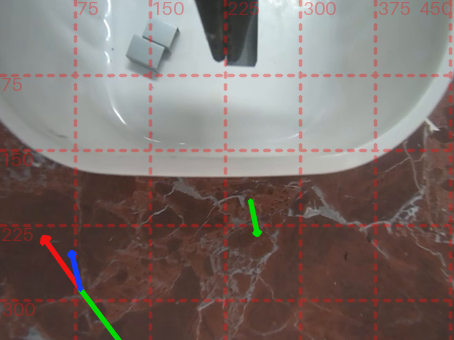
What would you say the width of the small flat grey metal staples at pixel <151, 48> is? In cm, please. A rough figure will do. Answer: 2 cm
